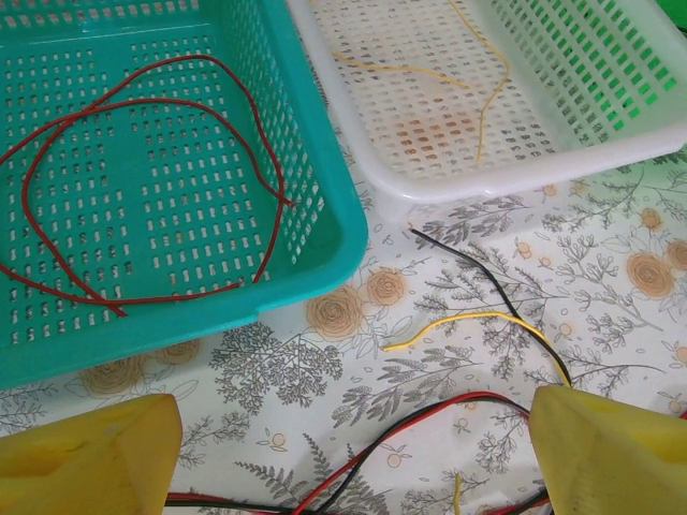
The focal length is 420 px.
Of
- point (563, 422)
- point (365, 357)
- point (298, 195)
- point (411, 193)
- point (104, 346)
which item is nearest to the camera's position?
point (563, 422)

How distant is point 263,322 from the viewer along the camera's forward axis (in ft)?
0.940

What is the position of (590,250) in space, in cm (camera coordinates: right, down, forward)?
(20.0, -0.6, 34.1)

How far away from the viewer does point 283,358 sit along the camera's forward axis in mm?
278

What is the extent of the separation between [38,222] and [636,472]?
353mm

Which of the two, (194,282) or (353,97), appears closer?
(194,282)

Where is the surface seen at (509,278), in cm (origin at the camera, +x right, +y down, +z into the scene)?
(12.5, 1.6, 32.2)

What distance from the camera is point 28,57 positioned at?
34.8cm

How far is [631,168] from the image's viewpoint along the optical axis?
15.02 inches

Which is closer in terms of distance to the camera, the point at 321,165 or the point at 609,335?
the point at 321,165

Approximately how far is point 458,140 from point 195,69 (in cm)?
23.9

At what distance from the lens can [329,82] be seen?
0.241 metres

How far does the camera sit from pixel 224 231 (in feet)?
1.009

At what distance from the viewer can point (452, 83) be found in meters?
0.390

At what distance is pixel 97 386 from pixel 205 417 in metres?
0.071

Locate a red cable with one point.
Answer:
[196, 104]

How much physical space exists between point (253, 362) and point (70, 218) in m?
0.169

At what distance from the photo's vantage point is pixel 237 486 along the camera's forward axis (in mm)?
246

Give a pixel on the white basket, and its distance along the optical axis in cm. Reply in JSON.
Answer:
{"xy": [429, 188], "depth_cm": 21.9}
